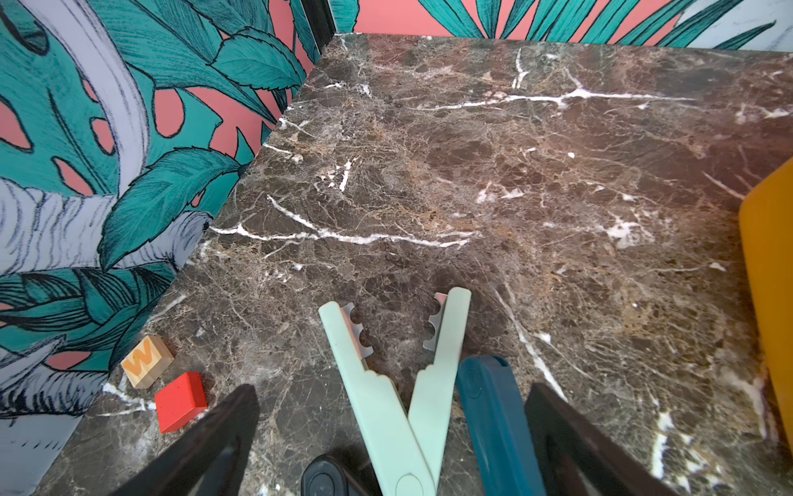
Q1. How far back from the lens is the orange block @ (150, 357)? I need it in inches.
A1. 9.5 inches

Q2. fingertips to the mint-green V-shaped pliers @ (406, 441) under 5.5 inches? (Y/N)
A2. Y

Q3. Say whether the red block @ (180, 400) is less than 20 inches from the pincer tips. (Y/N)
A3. Y

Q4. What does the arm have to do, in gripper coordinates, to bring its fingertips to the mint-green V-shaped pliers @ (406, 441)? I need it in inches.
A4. 0.4 inches right, then 3.8 inches down, then 1.6 inches forward

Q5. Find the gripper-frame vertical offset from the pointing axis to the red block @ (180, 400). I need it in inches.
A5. 4.7 inches down

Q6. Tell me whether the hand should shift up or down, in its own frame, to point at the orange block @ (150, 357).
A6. Down

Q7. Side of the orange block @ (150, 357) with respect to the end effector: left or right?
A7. Left

